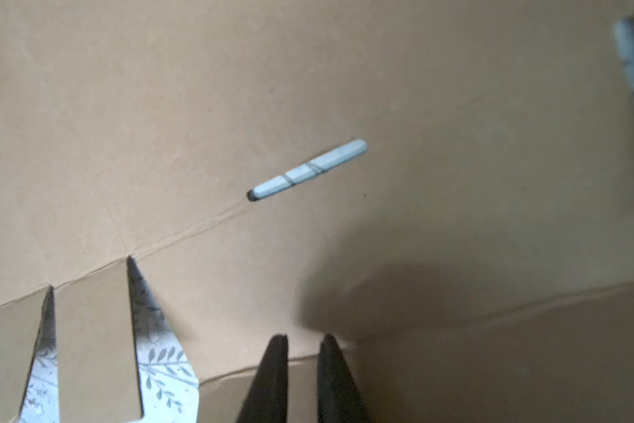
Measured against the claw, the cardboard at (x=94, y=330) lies left.
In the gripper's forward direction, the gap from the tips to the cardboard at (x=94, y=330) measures 2.0 centimeters.
